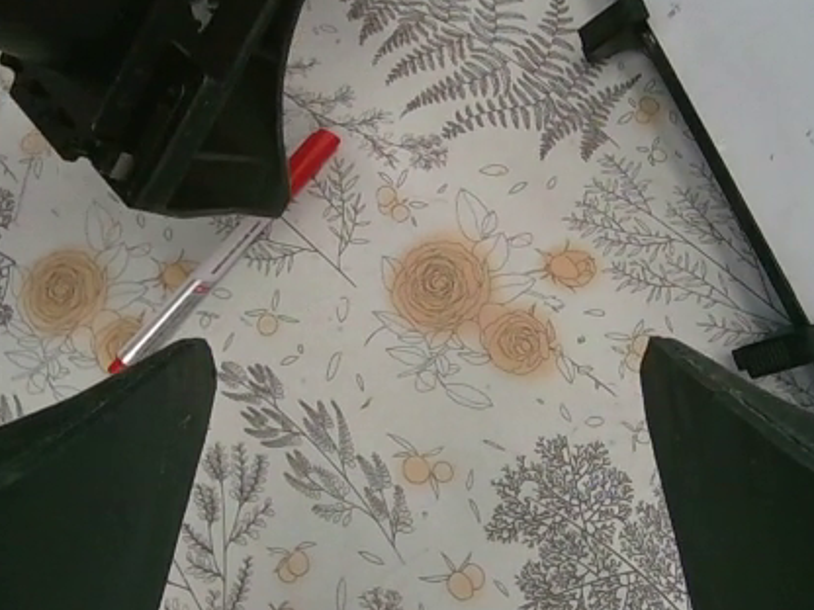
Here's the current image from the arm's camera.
Q1. Suppose someone nudged the black strip at [652, 47] farther from the gripper. In the camera's view, would it shift left or right?
A1. right

Q2. Putting the marker at [317, 149] and the black strip at [652, 47] in a lunchbox without changing their sideways order in the image, on which side does the black strip at [652, 47] end up: right or left?
A2. right

